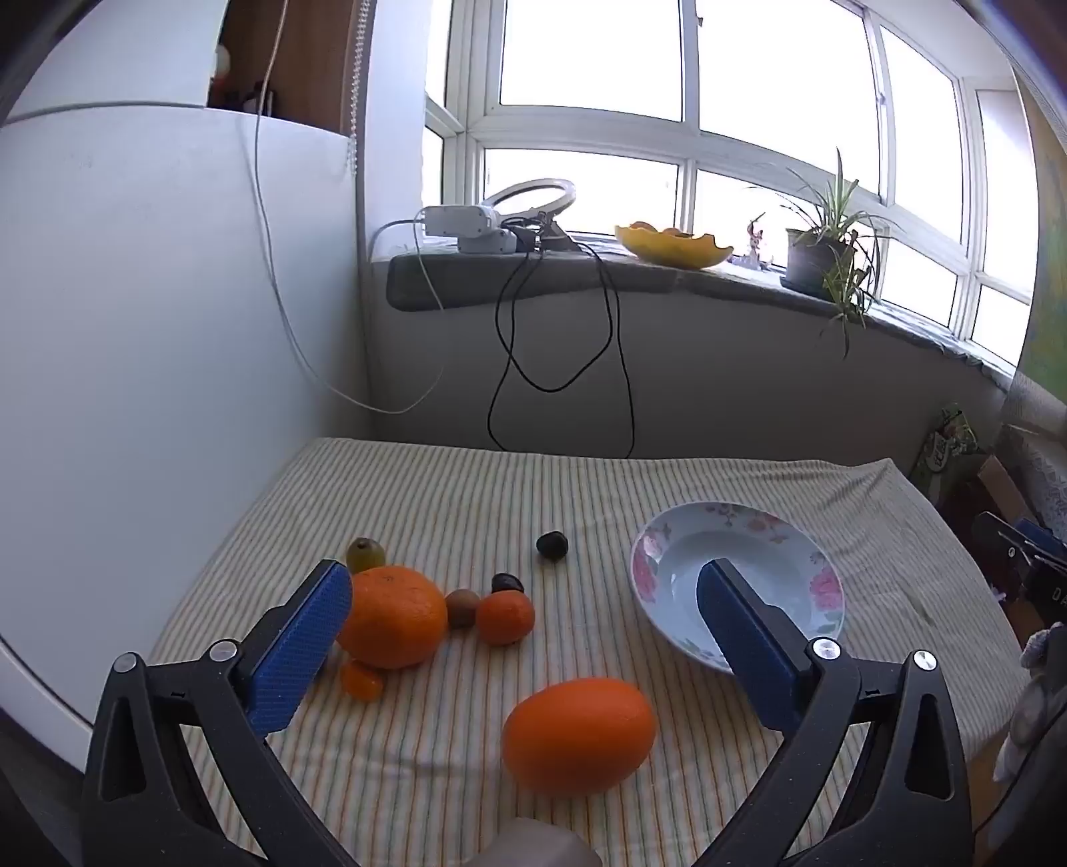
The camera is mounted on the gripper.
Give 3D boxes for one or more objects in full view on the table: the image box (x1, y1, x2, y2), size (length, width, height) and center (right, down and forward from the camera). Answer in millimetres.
1. orange oval fruit: [502, 678, 657, 797], [69, 53, 66], [21, 155, 157] mm
2. orange oval fruit: [339, 660, 383, 702], [26, 18, 20], [-103, 153, 198] mm
3. orange oval fruit: [475, 590, 536, 646], [35, 24, 32], [-18, 123, 244] mm
4. small black ball: [536, 530, 569, 562], [20, 13, 17], [15, 92, 316] mm

